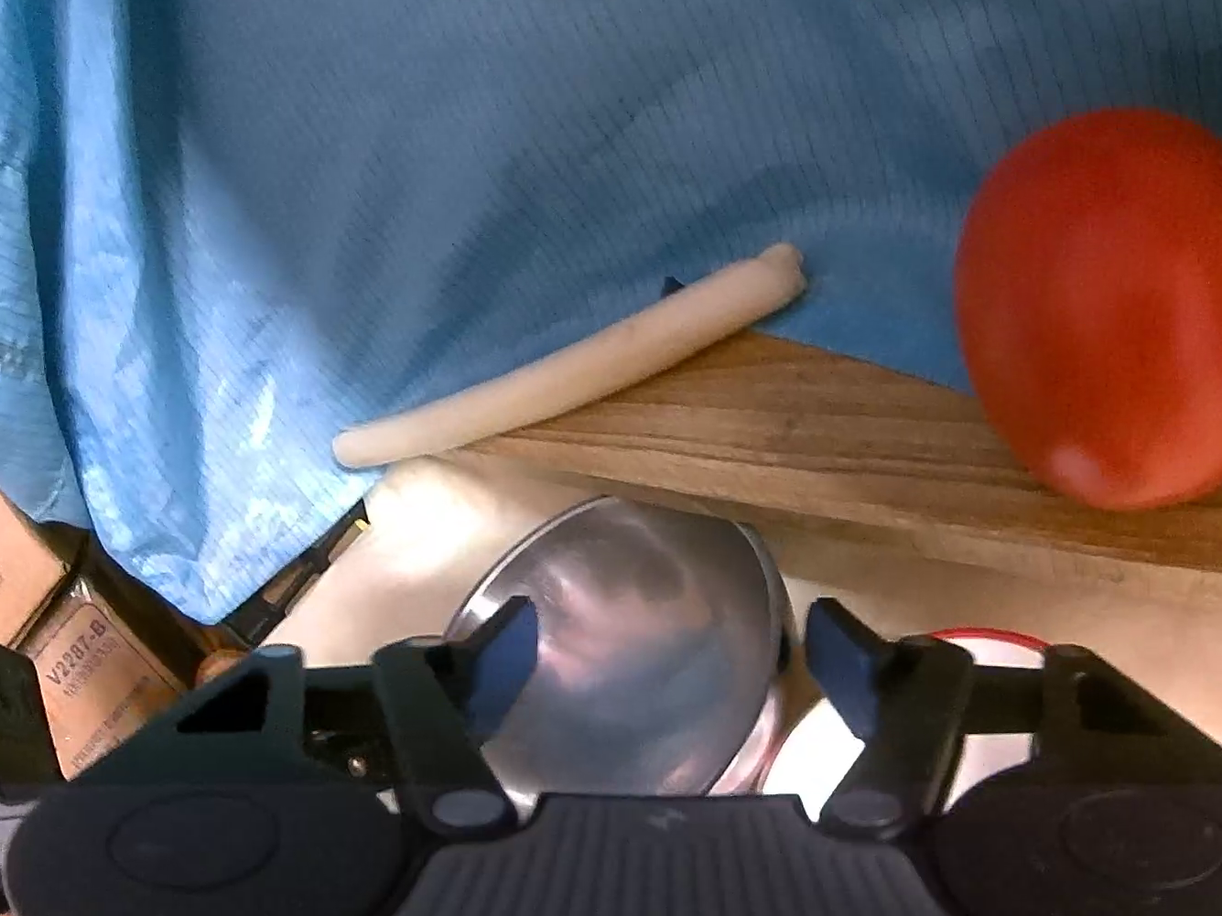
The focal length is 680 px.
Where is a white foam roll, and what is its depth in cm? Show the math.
Pixel: (570, 370)
Edge pixels: (564, 348), (589, 404)
Apparent size = √((589 − 564)² + (404 − 348)²) = 61 px
True size ≈ 2.1 cm
Depth = focal length × true size ÷ apparent size = 680 × 2.1 ÷ 61 = 23.4 cm
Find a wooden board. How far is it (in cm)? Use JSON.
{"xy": [844, 442], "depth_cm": 16.8}
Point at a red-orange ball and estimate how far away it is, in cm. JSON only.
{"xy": [1129, 307], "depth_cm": 8.4}
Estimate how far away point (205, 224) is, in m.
0.237
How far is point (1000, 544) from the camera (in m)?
0.127
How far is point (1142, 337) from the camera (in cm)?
8.4
